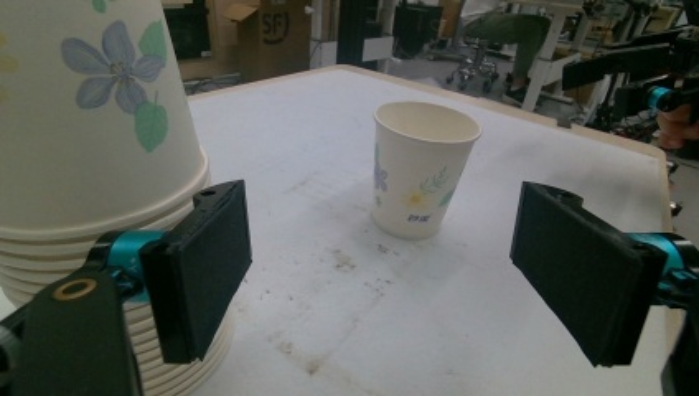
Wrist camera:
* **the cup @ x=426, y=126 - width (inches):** 2
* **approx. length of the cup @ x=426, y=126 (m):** 0.10
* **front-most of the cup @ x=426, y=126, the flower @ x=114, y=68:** flower
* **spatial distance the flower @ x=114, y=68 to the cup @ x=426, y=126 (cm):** 21
